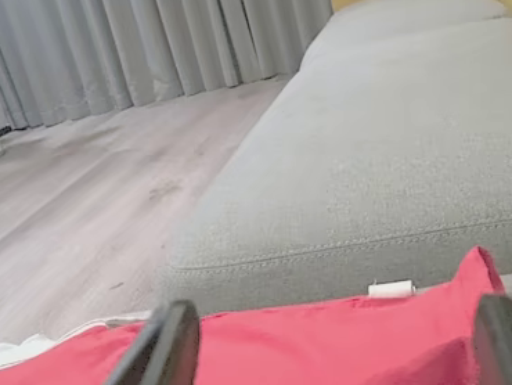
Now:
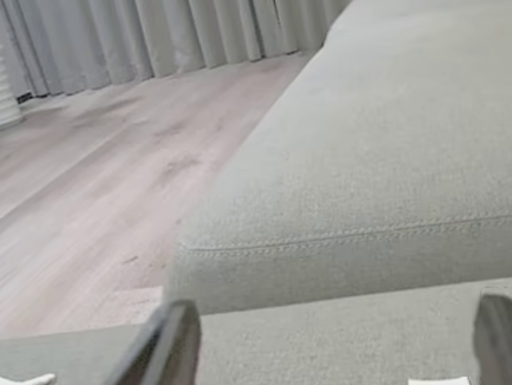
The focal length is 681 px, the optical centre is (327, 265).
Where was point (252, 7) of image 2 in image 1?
[228, 35]
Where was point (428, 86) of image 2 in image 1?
[398, 107]
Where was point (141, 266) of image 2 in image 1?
[128, 291]
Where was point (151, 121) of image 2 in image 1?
[132, 149]
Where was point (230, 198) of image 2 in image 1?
[214, 219]
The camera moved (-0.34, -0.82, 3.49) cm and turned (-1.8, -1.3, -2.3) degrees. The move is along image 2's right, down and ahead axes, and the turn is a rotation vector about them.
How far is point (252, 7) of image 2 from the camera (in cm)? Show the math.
In image 1: (228, 35)
Lens distortion: small
Corrected for the turn = (228, 35) rotated by (1.8, 1.3, 2.3) degrees = (253, 8)
Disparity in x = 253 − 252 = 1 px, too small to triangulate
Estimated depth ≈ 351.3 cm
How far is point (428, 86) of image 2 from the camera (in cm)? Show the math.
In image 1: (398, 107)
Lens distortion: small
Corrected for the turn = (398, 107) rotated by (1.8, 1.3, 2.3) degrees = (421, 87)
Disparity in x = 421 − 428 = -7 px, too small to triangulate
Estimated depth ≈ 80.7 cm
